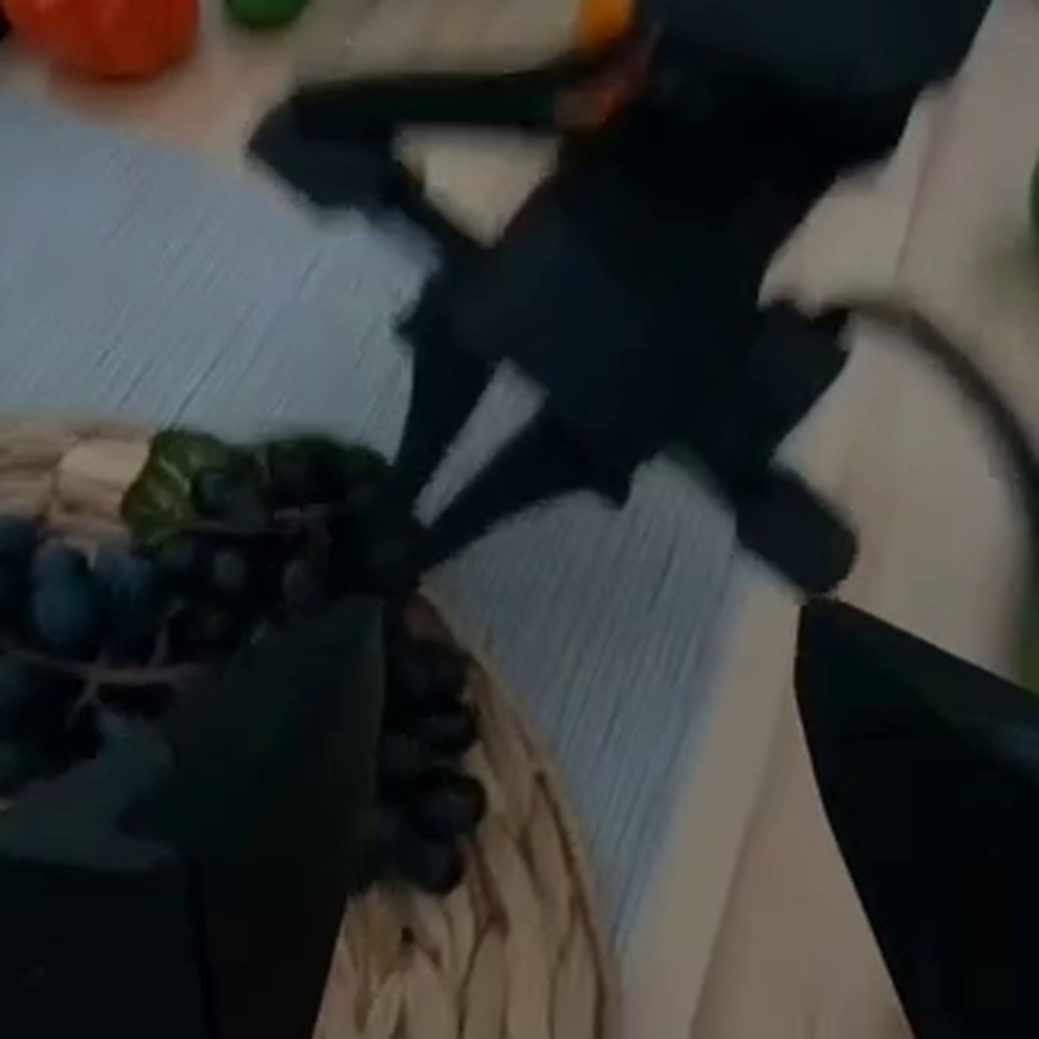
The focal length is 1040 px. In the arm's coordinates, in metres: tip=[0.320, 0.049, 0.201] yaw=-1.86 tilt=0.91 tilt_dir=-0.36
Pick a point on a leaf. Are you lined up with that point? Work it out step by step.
Leaf: pixel (160, 517)
Spot straight below the gripper: (490, 935)
Offset right in the image ≈ -0.095 m
Offset up in the image ≈ 0.098 m
Image right, in the arm's axes = (cos(yaw), sin(yaw)) = (cos(-1.86), sin(-1.86)) = (-0.285, -0.958)
Image up, in the arm's axes = (-sin(yaw), cos(yaw)) = (0.958, -0.285)
Move = offset right × image right + offset up × image up = -0.095 × (-0.285, -0.958) + 0.098 × (0.958, -0.285) = (0.121, 0.063) m
Target = tip + move = (0.320, 0.049) + (0.121, 0.063) = (0.441, 0.112) m
Distance to move = √(0.121² + 0.063²) = 0.136 m
Lined up (within 0.02 m)? 0.136 ≥ 0.02, so no
